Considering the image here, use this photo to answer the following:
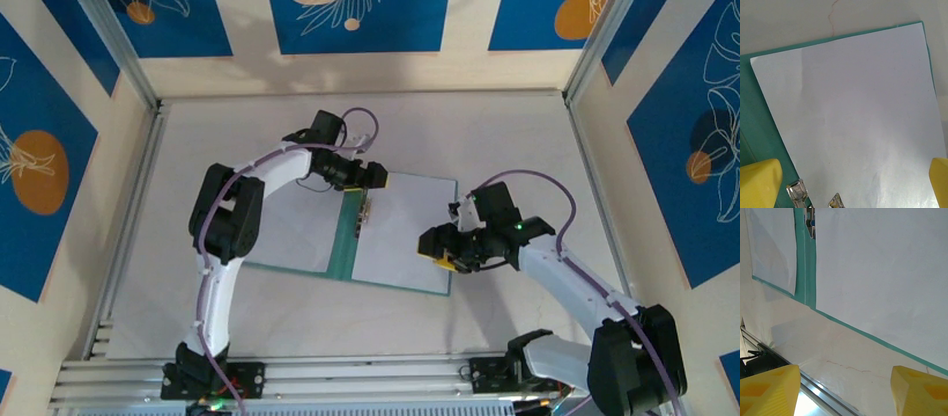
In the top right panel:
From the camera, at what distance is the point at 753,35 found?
9.7 centimetres

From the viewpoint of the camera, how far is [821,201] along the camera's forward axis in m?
0.124

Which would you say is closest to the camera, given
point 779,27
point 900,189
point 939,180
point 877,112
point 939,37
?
point 939,180

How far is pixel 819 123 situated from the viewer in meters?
0.123

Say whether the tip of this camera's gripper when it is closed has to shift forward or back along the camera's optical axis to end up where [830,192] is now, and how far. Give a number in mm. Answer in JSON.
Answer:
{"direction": "forward", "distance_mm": 35}

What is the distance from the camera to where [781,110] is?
10.6 centimetres

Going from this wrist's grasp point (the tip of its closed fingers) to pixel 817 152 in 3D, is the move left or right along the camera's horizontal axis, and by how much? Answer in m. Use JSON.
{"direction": "left", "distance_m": 0.025}

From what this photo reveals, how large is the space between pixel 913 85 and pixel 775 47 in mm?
159

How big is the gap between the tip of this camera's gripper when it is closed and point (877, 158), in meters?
0.076

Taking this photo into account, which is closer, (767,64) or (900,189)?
(767,64)

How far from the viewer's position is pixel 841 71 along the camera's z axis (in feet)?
0.444

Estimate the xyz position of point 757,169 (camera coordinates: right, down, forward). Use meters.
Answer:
(-0.040, 0.030, 0.080)

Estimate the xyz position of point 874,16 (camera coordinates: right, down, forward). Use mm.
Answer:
(29, -83, 160)

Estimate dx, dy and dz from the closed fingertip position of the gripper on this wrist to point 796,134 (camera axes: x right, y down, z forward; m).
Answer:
(-0.037, -0.015, 0.019)

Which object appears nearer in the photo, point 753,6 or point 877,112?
point 753,6

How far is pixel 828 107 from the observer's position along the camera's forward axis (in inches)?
5.03

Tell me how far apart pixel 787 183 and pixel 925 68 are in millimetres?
208

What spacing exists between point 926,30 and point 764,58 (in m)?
0.215

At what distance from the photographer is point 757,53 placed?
0.099m

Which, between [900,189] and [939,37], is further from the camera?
[939,37]

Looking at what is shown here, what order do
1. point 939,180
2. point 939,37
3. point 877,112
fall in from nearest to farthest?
point 939,180 < point 877,112 < point 939,37

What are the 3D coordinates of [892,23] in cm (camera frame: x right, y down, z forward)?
(5.2, -8.6, 17.8)

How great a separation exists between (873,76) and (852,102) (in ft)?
0.120

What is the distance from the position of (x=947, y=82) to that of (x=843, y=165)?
0.232m

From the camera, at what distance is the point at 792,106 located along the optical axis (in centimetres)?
11.0

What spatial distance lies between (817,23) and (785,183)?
110 millimetres

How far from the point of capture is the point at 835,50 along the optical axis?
131 mm
